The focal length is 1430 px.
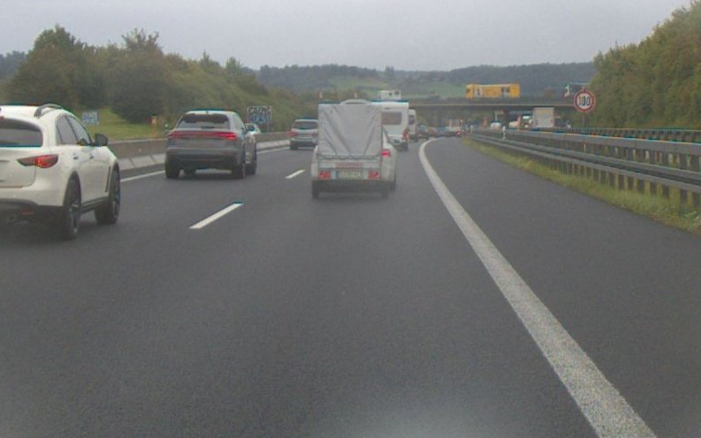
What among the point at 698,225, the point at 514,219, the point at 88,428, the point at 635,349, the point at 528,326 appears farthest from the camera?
the point at 514,219

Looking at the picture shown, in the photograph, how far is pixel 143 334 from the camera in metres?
10.4

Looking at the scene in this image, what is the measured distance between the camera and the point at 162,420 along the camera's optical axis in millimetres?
7457

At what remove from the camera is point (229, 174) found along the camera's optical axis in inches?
1433

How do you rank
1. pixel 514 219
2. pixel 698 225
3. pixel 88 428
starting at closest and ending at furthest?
pixel 88 428 → pixel 698 225 → pixel 514 219

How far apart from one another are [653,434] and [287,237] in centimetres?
1210

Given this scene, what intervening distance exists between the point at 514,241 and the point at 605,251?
6.17ft

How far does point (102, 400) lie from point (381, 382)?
161cm

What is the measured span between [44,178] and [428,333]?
7.99 meters

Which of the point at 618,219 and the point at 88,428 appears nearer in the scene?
the point at 88,428

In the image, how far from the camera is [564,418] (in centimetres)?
747

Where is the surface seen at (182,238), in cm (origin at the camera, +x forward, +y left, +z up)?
(1868, 217, -23)

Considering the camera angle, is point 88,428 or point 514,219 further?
point 514,219

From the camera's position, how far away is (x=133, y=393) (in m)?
8.16

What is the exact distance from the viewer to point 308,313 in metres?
11.5

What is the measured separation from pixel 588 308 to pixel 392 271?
329 centimetres

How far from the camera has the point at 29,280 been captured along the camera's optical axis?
45.6 feet

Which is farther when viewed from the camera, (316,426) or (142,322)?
(142,322)

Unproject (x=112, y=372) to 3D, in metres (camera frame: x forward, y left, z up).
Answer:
(8.82, 1.44, -0.88)

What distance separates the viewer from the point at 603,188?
31.5 metres

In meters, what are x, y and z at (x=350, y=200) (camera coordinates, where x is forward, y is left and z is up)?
(27.30, 0.00, 0.34)

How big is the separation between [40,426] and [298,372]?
2032 mm

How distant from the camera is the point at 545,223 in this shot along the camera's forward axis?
21420mm
